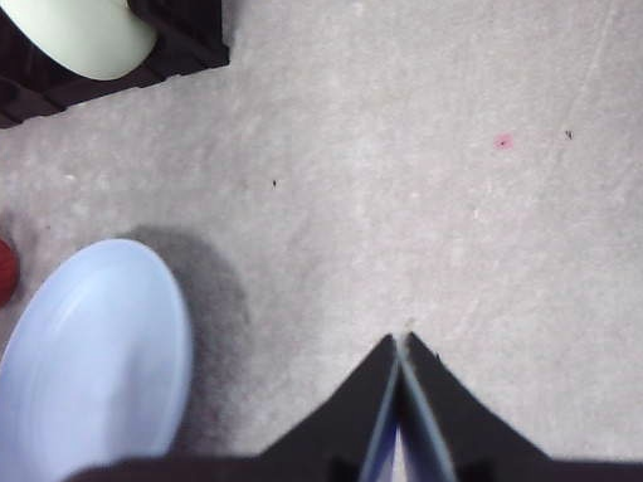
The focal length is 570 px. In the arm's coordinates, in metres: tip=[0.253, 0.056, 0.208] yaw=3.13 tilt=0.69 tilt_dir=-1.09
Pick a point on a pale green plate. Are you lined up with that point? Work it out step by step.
Pale green plate: at (66, 3)
Spot straight below the gripper: (529, 359)
Error right in the image ≈ -0.220 m
Error up in the image ≈ 0.185 m
Image right, in the arm's axes = (cos(yaw), sin(yaw)) = (cos(3.13), sin(3.13)) = (-1.000, 0.012)
Image up, in the arm's axes = (-sin(yaw), cos(yaw)) = (-0.012, -1.000)
Move = error right × image right + error up × image up = -0.220 × (-1.000, 0.012) + 0.185 × (-0.012, -1.000) = (0.218, -0.188) m
Goal = tip + move = (0.253, 0.056) + (0.218, -0.188) = (0.471, -0.132) m
Distance to move = √(0.218² + (-0.188)²) = 0.288 m
Lined up (within 0.02 m)? 0.288 ≥ 0.02, so no
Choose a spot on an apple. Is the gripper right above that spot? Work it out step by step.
Apple: at (0, 271)
Spot straight below the gripper: (529, 359)
Error right in the image ≈ -0.403 m
Error up in the image ≈ 0.064 m
Image right, in the arm's axes = (cos(yaw), sin(yaw)) = (cos(3.13), sin(3.13)) = (-1.000, 0.012)
Image up, in the arm's axes = (-sin(yaw), cos(yaw)) = (-0.012, -1.000)
Move = error right × image right + error up × image up = -0.403 × (-1.000, 0.012) + 0.064 × (-0.012, -1.000) = (0.402, -0.069) m
Goal = tip + move = (0.253, 0.056) + (0.402, -0.069) = (0.655, -0.013) m
Distance to move = √(0.402² + (-0.069)²) = 0.408 m
Lined up (within 0.02 m)? 0.408 ≥ 0.02, so no
